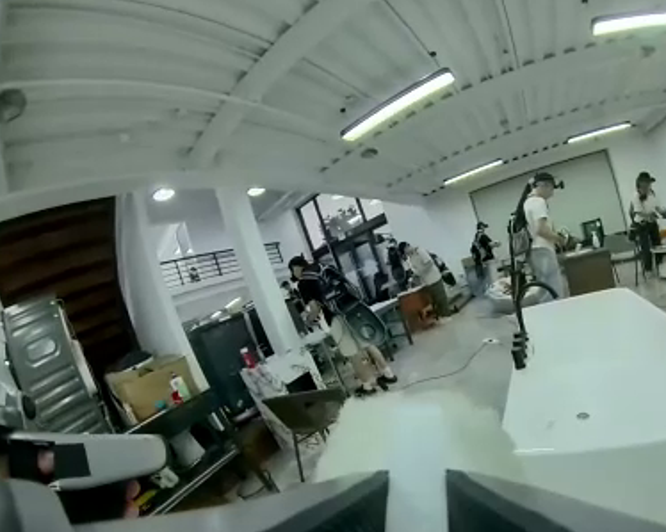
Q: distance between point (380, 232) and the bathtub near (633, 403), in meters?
6.725 meters
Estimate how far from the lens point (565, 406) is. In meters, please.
0.898 meters
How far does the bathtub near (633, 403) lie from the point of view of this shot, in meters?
0.630 meters
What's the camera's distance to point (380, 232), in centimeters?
718.9 centimeters
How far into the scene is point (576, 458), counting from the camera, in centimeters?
31.8 centimeters
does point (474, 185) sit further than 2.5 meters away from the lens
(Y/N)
Y
